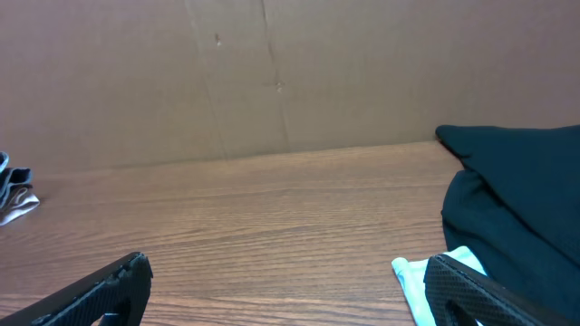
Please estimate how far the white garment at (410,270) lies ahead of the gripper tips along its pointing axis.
160 mm
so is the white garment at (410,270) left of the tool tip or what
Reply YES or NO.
NO
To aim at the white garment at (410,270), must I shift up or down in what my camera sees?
Down
